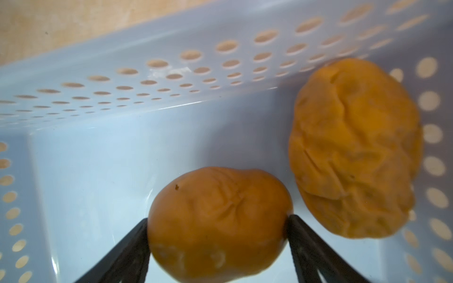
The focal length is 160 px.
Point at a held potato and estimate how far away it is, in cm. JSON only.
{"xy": [218, 210], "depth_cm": 7.6}
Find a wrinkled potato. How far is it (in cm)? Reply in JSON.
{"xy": [352, 151], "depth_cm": 7.1}
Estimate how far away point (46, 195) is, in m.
0.17
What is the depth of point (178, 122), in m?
0.13
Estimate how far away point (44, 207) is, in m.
0.17
